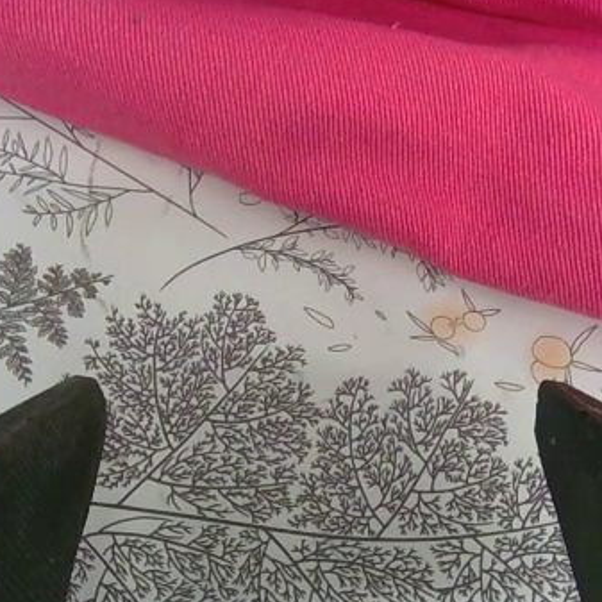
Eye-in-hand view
Side offset from my fingertips to the magenta towel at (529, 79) in mm? Leave out the unit. Use signs: + is right.
Answer: +54
Is the gripper going to be short of the magenta towel even after moving 40 millimeters in the direction it points? Yes or no?
Answer: yes
